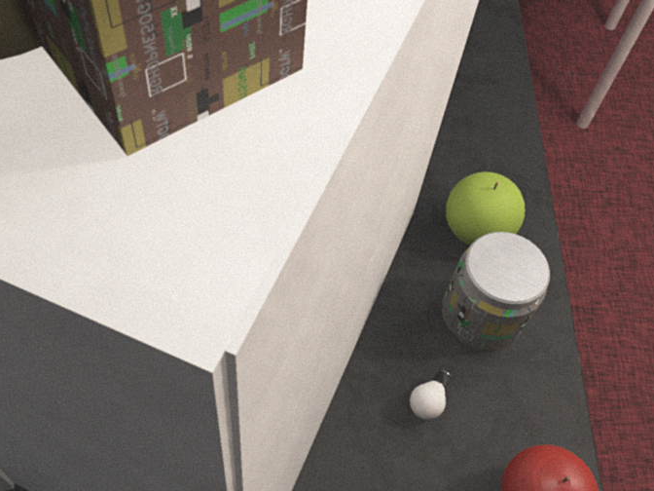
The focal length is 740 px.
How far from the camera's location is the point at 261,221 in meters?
0.24

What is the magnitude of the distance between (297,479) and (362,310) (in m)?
0.16

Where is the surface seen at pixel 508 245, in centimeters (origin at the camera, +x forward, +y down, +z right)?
(67.7, 0.0, 16.4)

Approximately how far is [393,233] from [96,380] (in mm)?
405

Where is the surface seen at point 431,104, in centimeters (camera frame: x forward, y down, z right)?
(52.1, -9.8, 7.3)

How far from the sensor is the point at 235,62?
25.0 centimetres

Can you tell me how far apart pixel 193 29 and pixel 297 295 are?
0.343ft

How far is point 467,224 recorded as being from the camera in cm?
74.2

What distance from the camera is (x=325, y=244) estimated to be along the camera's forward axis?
0.30 metres

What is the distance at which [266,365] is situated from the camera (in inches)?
10.66

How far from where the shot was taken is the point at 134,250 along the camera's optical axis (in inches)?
9.05

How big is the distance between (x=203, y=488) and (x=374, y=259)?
256 mm

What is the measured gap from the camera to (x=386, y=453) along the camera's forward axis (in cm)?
66.0

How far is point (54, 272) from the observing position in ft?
0.73

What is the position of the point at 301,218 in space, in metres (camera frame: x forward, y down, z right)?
(0.242, -0.009, -0.008)

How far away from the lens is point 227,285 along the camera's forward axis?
0.23 m

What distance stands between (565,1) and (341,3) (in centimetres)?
193.6
